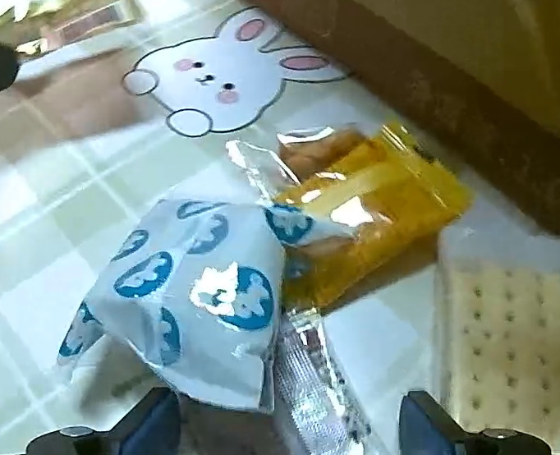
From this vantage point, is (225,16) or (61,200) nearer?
(61,200)

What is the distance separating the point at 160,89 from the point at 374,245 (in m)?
0.13

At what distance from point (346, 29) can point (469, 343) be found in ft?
0.51

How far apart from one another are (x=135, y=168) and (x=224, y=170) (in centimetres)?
3.6

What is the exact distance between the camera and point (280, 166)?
0.786 ft

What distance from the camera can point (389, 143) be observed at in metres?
0.22

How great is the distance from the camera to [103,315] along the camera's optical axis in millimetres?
164

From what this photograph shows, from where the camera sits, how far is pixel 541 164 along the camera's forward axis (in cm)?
21.2

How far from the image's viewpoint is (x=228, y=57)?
0.29 meters

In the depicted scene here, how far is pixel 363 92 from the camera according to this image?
27.2cm

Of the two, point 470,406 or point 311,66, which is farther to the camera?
point 311,66

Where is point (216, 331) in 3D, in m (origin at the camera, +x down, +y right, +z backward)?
(0.026, -0.016, -0.154)

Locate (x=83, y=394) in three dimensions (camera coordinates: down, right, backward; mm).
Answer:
(52, -62, -182)

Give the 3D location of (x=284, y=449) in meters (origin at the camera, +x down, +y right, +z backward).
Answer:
(0.062, 0.001, -0.165)

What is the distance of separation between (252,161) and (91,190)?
65 millimetres

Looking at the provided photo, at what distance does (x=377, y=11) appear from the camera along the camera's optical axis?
0.798ft

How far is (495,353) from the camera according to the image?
0.17 m

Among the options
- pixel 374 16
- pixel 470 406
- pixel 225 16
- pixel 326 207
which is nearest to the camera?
pixel 470 406

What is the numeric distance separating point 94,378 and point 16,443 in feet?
0.11

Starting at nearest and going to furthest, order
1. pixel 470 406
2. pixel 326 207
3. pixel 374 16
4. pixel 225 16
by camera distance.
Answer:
pixel 470 406
pixel 326 207
pixel 374 16
pixel 225 16

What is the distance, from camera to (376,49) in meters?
0.26

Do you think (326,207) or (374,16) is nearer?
(326,207)

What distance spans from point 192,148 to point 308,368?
11.1 centimetres
